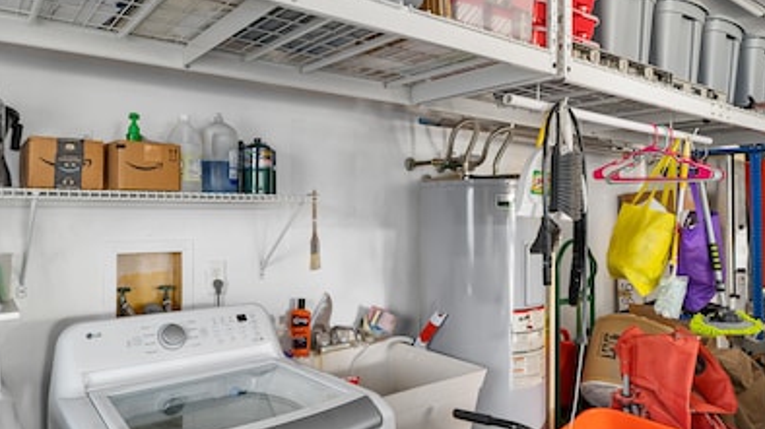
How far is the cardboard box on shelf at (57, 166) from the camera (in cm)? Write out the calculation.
Edge pixels: (19, 162), (106, 164)
Real size ≈ 22.9 cm
Size in pixels = √((106 - 19)² + (164 - 162)²) = 87 px
Focal length ≈ 560 px
Depth = focal length × real size / size in pixels = 560 × 22.9 / 87 = 147.4 cm
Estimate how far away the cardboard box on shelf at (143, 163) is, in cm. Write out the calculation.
Edge pixels: (106, 166), (181, 166)
Real size ≈ 21.2 cm
Size in pixels = 181 - 106 = 75 px
Depth = focal length × real size / size in pixels = 560 × 21.2 / 75 = 158.3 cm
